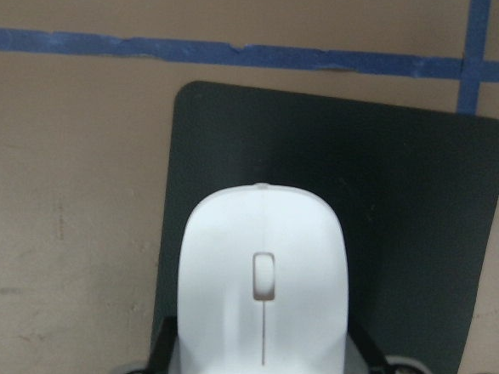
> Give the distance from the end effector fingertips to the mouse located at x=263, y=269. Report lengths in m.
I estimate 0.039 m.
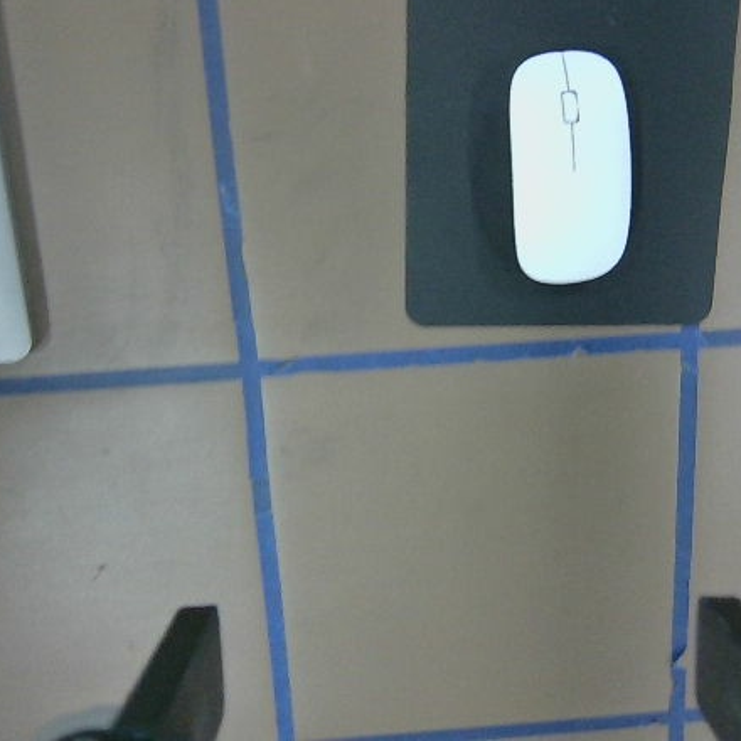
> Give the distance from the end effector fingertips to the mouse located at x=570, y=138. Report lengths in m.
I estimate 0.270 m.
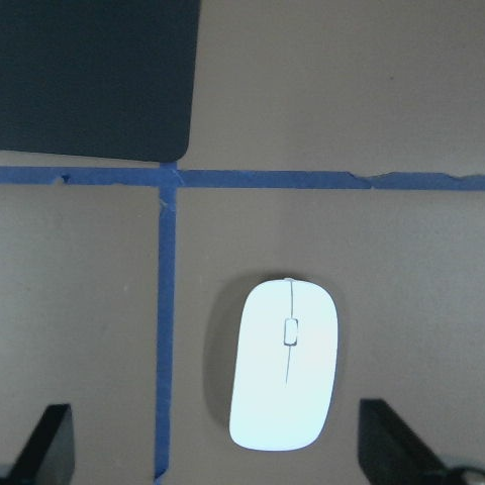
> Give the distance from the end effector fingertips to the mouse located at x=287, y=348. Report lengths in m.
I estimate 0.118 m.
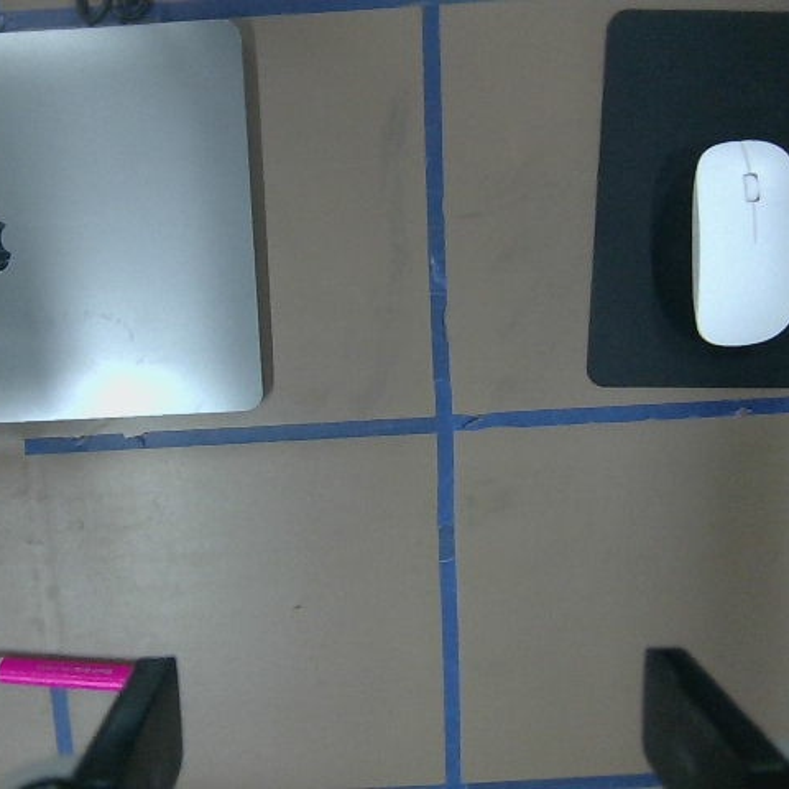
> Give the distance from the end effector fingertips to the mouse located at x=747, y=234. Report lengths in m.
I estimate 0.355 m.
